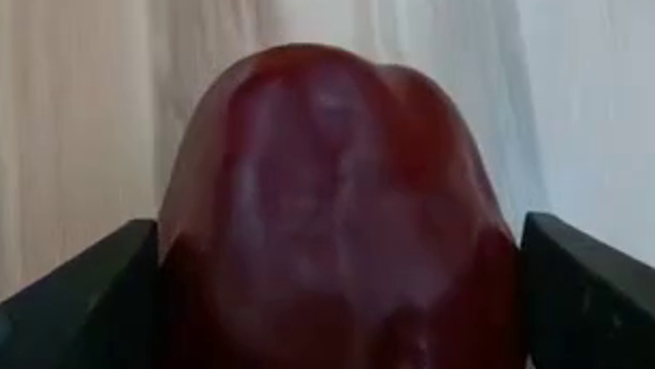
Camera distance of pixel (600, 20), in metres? It's 0.162 m away.
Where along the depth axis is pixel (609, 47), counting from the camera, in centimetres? 16.2 cm, roughly.
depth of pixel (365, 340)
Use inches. It's roughly 3.6 in from the lens.
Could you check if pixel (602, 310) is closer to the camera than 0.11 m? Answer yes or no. yes
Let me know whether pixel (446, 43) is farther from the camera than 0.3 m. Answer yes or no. no
